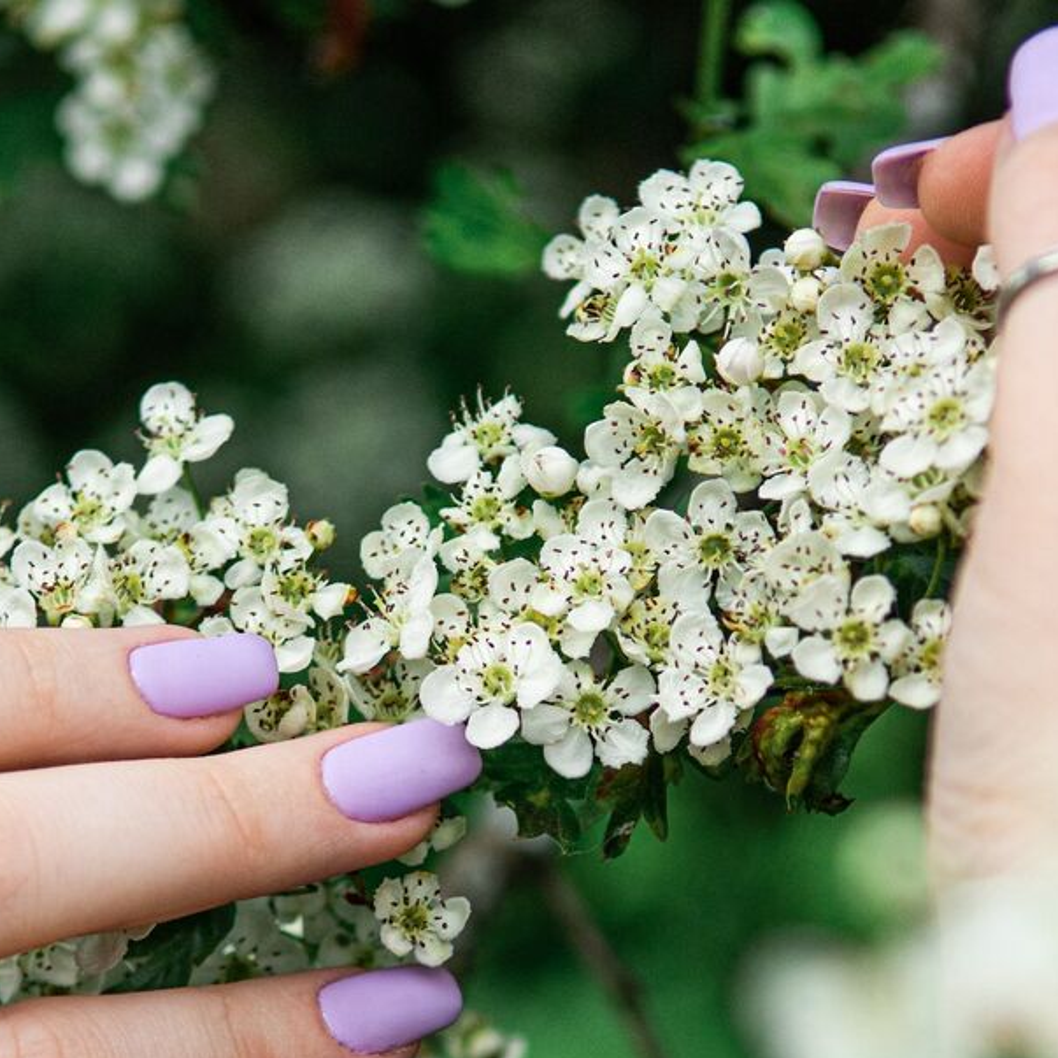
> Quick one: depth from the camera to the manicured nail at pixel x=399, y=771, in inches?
The camera is 9.8 in from the manicured nail at pixel x=399, y=771.
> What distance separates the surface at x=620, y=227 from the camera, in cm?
The depth is 26.9 cm.
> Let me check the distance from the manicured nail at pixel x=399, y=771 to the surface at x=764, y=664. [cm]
Best guess: 3.9 cm.
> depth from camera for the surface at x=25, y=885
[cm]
It's roughly 23.8 cm from the lens.
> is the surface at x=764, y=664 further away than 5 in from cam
yes
